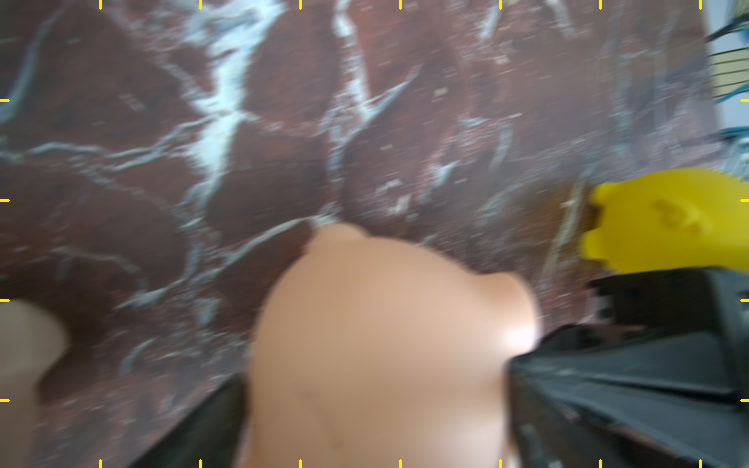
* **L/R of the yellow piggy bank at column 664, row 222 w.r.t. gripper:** Right.
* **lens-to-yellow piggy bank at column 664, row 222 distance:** 0.199 meters.
